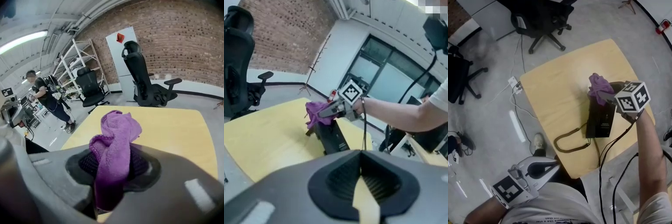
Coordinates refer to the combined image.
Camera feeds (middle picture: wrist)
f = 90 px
Query: Determine whether point (357, 43) is positioned at a distance of less than 4 meters from the camera.
Result: yep
Query: How far would I have to move to get from point (311, 92) to the phone at (333, 135) in a straight line? Tell me briefly.
Result: About 2.54 meters, straight-line.
Query: Depth of point (311, 92) from the viewer? Tell me briefly.
Result: Around 2.72 meters.
